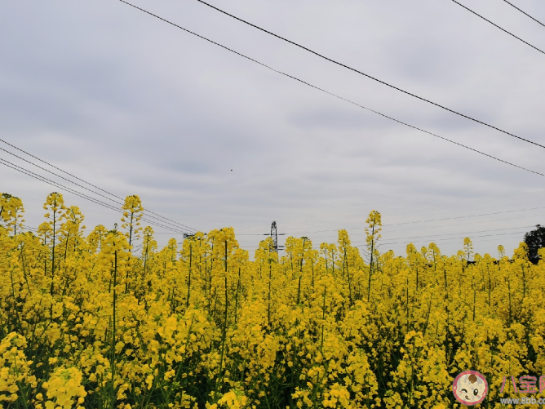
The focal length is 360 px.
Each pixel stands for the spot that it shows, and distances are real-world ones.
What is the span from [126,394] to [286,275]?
22.7ft

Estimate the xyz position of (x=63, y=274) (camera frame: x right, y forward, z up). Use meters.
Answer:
(-4.36, 7.51, -1.46)

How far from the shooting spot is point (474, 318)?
24.1ft

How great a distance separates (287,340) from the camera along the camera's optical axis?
592 centimetres

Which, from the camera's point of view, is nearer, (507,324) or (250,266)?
(507,324)

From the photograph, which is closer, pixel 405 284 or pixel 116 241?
pixel 116 241

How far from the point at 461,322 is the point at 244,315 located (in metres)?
4.87

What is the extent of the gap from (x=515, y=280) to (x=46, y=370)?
485 inches

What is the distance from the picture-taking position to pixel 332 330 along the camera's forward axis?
550 centimetres

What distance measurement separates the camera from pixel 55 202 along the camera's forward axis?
7253mm

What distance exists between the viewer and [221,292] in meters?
7.73

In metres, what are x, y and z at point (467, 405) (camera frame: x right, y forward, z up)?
(2.58, 4.76, -2.65)

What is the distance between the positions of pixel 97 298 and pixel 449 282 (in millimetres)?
11559

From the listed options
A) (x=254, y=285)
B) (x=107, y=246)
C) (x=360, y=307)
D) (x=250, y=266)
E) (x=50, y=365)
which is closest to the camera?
(x=107, y=246)

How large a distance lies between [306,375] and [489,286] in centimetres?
998

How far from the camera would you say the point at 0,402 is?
4.21m

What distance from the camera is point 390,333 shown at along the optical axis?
298 inches

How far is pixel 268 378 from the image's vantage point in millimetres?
5194

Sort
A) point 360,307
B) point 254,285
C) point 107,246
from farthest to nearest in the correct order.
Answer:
point 254,285 > point 360,307 > point 107,246

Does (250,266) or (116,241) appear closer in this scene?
(116,241)

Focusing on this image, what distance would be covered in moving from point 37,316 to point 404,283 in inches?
292

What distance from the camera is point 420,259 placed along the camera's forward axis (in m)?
12.7

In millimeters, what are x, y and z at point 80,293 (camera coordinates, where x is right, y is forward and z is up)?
(-3567, 6694, -1654)
